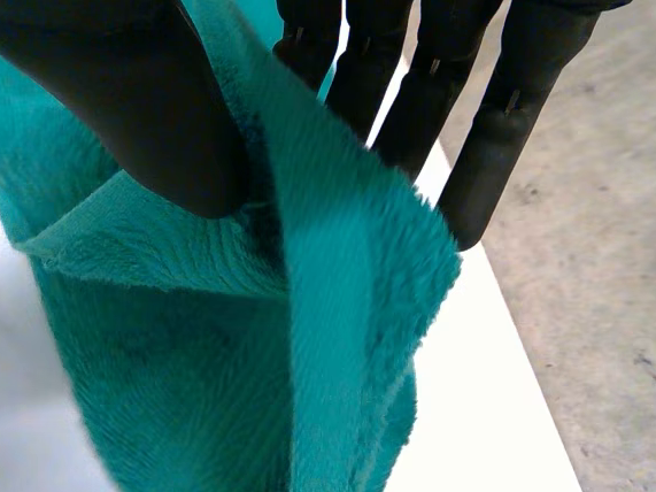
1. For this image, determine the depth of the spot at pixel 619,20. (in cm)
around 45.3 centimeters
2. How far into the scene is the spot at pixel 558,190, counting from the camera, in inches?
around 19.6 inches
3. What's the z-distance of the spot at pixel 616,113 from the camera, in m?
around 0.460 meters
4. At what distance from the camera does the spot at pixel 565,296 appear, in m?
around 0.502 meters
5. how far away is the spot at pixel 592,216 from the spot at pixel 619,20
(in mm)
around 199 millimeters
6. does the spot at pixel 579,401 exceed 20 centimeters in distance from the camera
yes
